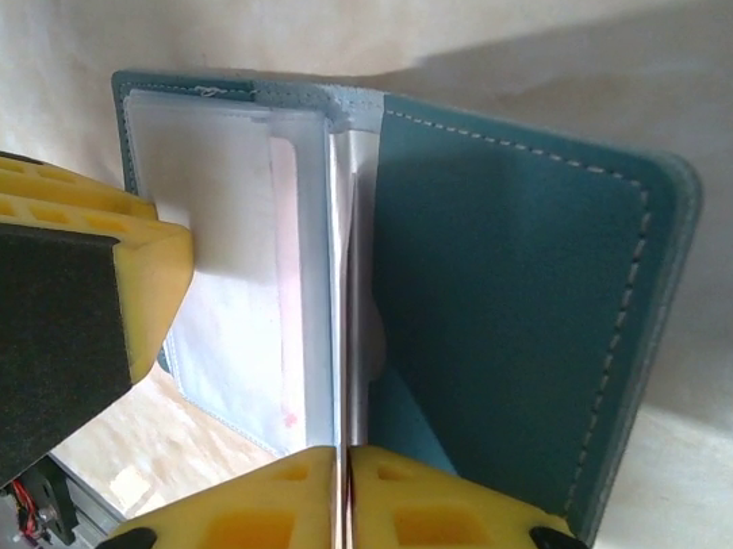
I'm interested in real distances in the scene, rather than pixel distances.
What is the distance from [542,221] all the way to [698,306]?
0.105ft

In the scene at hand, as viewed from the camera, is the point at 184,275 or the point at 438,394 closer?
the point at 438,394

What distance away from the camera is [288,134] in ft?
0.364

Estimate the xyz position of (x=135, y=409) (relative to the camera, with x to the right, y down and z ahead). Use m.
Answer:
(-0.103, 0.060, 0.232)

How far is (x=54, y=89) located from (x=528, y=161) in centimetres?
17.1

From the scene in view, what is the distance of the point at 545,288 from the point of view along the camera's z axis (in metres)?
0.082

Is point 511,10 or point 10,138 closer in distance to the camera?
point 511,10

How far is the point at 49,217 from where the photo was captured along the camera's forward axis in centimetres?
11.2

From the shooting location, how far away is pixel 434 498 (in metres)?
0.072

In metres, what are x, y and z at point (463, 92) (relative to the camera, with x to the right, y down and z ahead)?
(0.018, -0.033, 0.098)

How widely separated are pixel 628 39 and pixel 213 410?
14.6cm

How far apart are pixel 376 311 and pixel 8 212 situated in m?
0.076

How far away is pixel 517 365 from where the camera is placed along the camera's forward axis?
0.089 metres

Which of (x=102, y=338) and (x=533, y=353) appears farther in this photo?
(x=102, y=338)

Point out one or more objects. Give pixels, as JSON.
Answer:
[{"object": "thin pale card", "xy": [341, 291]}]

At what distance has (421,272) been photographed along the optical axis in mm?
99

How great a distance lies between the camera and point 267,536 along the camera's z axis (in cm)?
7.1

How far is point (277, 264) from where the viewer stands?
0.125 m
